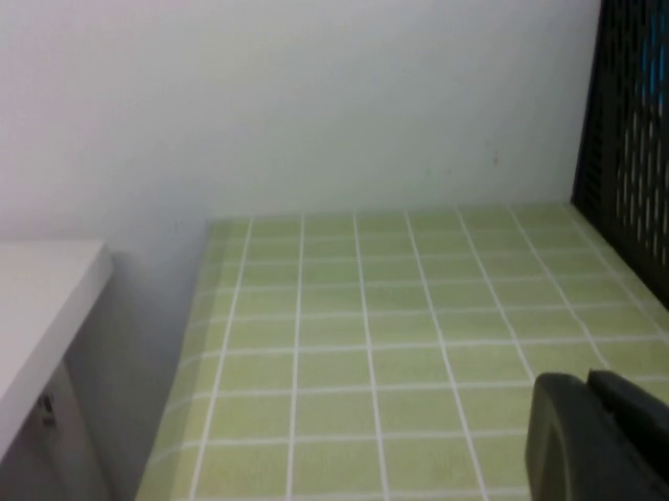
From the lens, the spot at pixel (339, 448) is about 14.1in away.
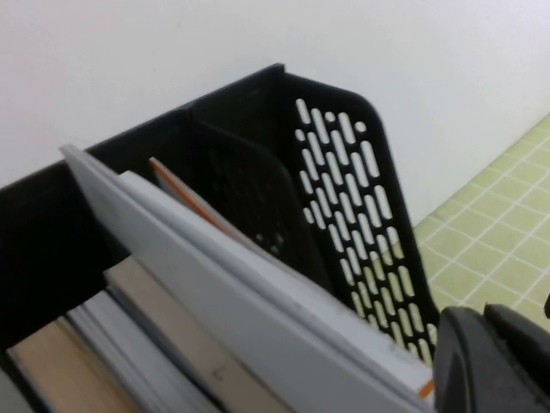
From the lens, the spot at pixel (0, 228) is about 12.3in away.
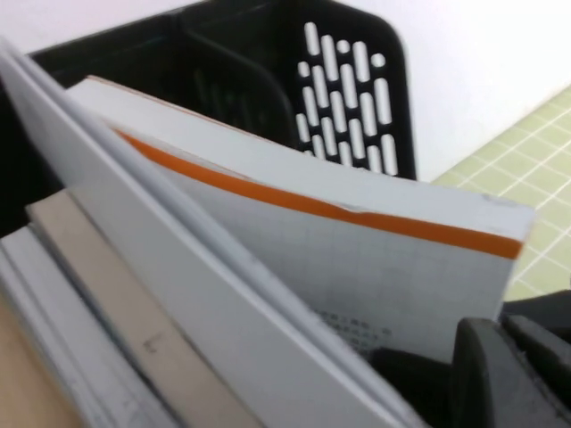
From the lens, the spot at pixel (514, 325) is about 4.3in away.
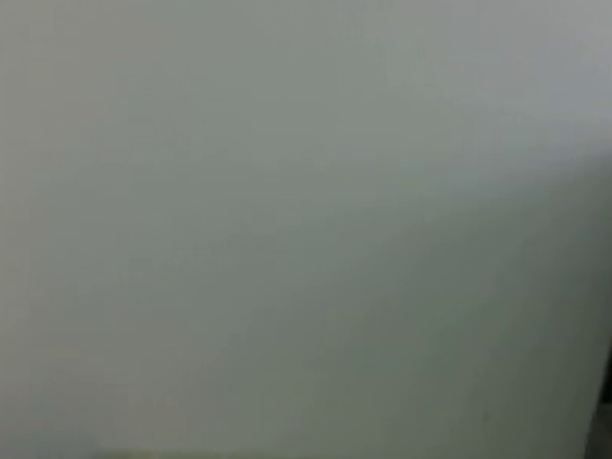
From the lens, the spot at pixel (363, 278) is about 24.5in away.
